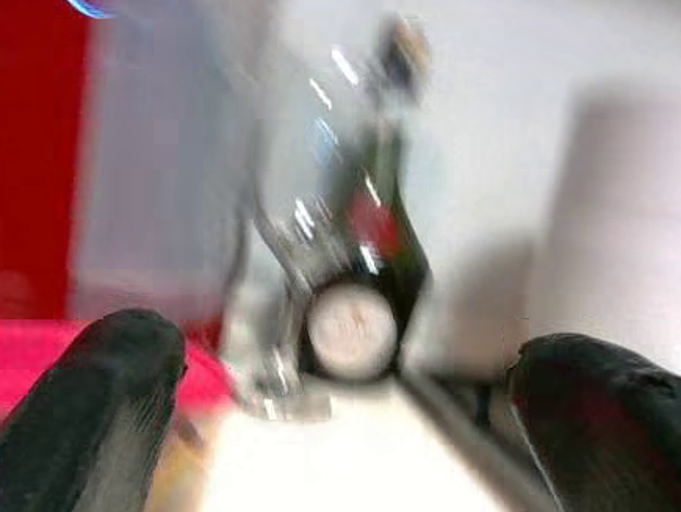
<question>For the surface at [410, 43] and the surface at [102, 335], which is farther from the camera?</question>
<answer>surface at [410, 43]</answer>
<question>How much more distant from the viewpoint is the surface at [368, 119] than the surface at [539, 445], in metres? Number only.</question>
<answer>0.335</answer>
<question>At what distance from the camera does the surface at [281, 353] appear, in metres? Number only.</question>
<answer>0.401</answer>
